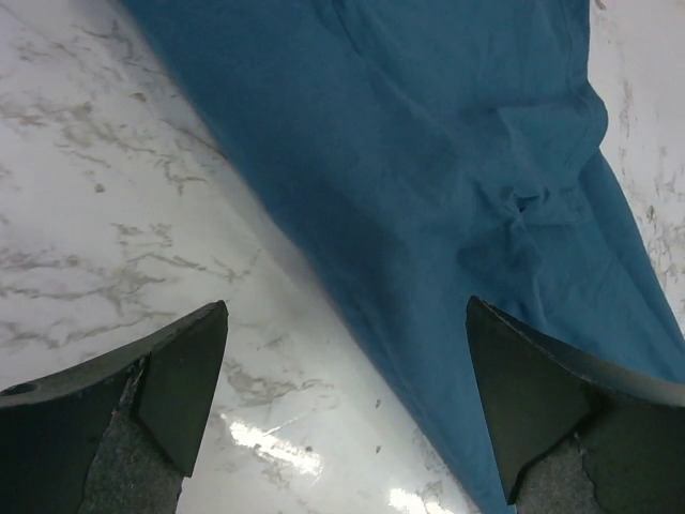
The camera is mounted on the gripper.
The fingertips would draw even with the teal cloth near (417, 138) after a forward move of 0.08 metres.
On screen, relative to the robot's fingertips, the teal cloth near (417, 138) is higher.
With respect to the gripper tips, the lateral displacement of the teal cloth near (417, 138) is 0.03 metres to the right.
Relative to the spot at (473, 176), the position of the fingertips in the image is lower.
